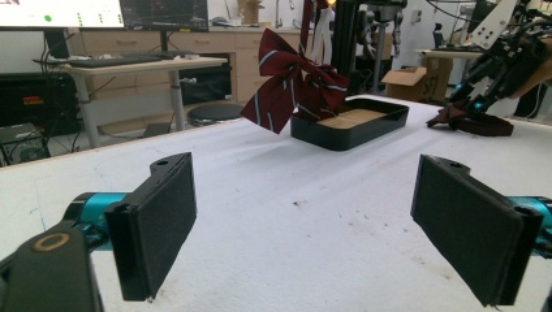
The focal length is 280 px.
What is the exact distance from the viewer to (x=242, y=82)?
294.7cm

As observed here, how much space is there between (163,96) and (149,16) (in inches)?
19.26

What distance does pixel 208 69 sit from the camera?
106.18 inches

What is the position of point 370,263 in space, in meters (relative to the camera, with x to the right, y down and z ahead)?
(0.061, 0.070, 0.184)

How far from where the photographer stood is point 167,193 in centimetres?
7.8

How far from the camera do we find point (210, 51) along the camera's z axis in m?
2.595

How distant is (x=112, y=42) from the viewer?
2.114 metres

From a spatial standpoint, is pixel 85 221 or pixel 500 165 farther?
pixel 500 165

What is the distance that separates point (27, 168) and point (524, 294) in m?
0.443

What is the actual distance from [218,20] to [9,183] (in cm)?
284.1

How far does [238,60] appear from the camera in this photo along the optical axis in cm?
283.4

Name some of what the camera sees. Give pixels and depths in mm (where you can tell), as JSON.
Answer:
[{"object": "striped bow tie", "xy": [293, 81]}, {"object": "white sheet", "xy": [293, 215], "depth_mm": 232}, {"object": "black tray", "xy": [354, 130], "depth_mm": 359}]

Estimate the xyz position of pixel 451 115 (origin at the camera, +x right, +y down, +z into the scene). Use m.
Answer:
(0.276, -0.065, 0.443)

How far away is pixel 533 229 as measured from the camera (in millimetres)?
59

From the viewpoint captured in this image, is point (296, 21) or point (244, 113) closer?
point (244, 113)

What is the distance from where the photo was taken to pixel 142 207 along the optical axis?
0.065 m

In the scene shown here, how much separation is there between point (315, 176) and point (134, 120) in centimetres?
242.5

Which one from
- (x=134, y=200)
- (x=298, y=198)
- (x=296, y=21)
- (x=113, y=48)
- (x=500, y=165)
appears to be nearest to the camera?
(x=134, y=200)
